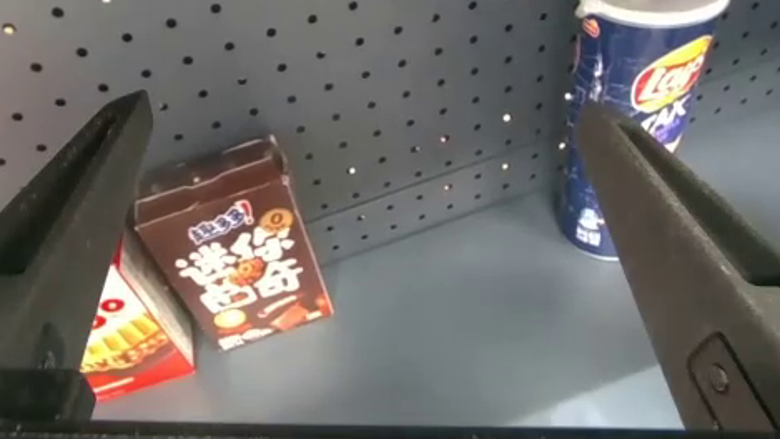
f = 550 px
To grasp the brown box located at <232, 261>, what opening width is needed? Use cm. Number only. 9.2
Next: the back can located at <639, 90> or the brown box located at <232, 261>, which is closer to the camera? back can
